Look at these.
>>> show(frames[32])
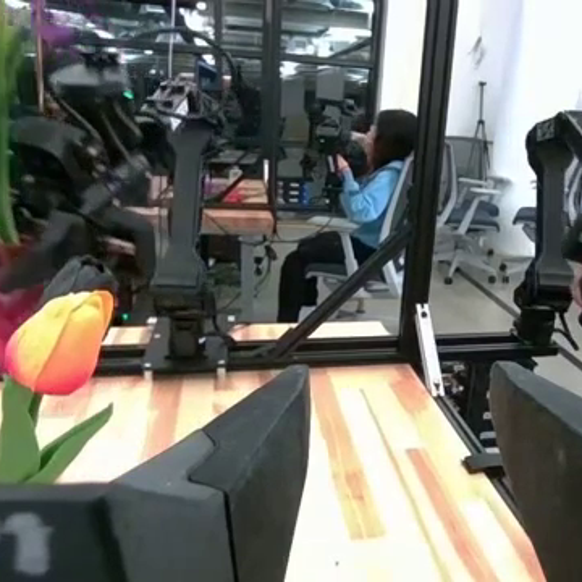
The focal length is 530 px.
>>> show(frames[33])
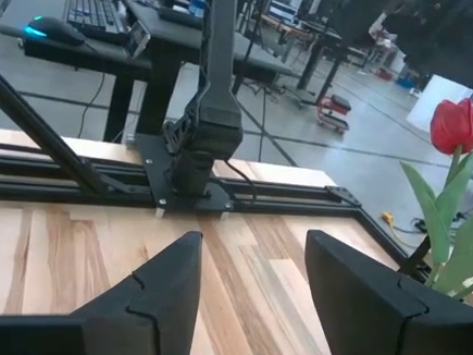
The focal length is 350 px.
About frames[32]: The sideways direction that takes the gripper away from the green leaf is right.
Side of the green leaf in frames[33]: right.
